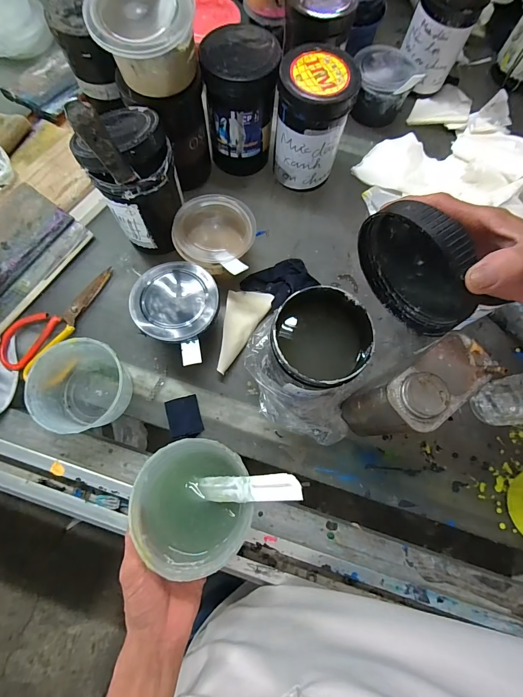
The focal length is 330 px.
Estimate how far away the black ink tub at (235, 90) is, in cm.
50.1
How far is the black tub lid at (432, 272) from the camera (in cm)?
26.6
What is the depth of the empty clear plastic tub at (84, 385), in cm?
42.5
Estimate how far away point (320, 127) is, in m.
0.45
